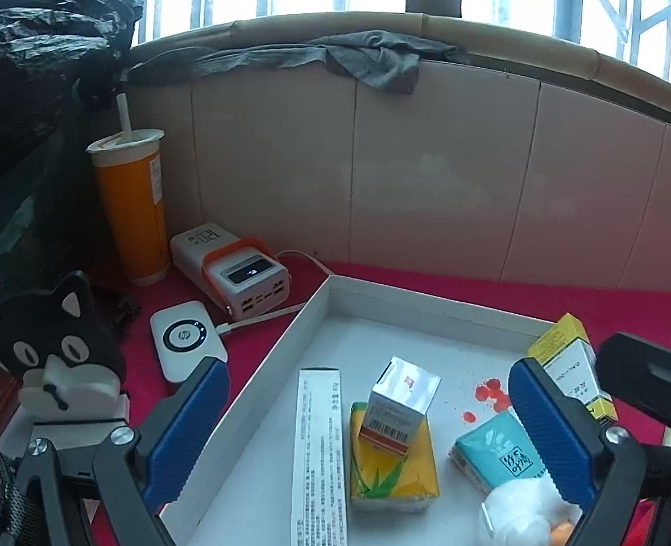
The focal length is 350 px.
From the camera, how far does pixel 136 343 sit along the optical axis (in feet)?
0.967

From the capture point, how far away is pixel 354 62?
30.0cm

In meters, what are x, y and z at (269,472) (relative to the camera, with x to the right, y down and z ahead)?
(-0.047, 0.134, 0.206)

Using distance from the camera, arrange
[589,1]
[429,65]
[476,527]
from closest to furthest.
[476,527] → [429,65] → [589,1]

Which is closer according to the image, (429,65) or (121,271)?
(429,65)

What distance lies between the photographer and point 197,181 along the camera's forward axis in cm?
40.5

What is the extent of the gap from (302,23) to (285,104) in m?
0.096

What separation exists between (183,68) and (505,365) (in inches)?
18.23

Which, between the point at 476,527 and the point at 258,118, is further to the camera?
the point at 258,118

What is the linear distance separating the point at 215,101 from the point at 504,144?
1.064 feet

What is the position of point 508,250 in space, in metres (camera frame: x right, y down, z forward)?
(0.208, -0.026, 0.386)

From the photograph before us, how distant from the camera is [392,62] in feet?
0.941

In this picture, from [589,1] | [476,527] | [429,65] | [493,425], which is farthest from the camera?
[589,1]

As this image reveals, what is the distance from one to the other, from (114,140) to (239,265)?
204 mm

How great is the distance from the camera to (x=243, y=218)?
0.423 m

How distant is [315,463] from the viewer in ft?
0.563

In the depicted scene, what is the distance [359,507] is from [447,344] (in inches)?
7.10

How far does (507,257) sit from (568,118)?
0.185m

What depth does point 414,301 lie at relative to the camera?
0.315 metres

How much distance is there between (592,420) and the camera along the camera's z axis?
64 millimetres

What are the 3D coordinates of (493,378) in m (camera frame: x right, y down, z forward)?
(0.136, 0.094, 0.273)

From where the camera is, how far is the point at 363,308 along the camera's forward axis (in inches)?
13.19

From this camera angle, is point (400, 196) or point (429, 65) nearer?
point (429, 65)
